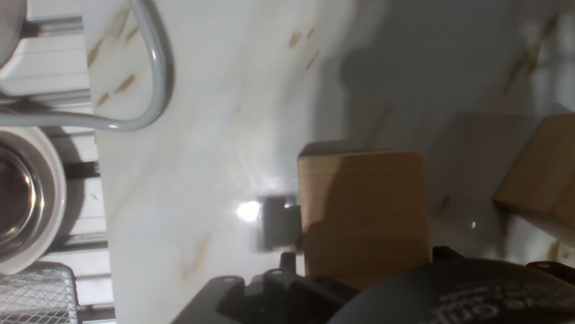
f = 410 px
How far does the point at (33,101) lie from the point of view of this shot in inches? Answer in a sentence.
Answer: The point at (33,101) sits about 10.0 inches away.
Does the point at (372,169) or the point at (310,152) sit farther from the camera? Answer in a sentence.
Answer: The more distant is the point at (310,152).
Under 20 inches from the camera, the point at (112,101)? True or false?
Answer: true
I want to know how far the point at (406,54) is from the camera. Use inches. Tell me briefly.
Answer: Looks like 9.9 inches.
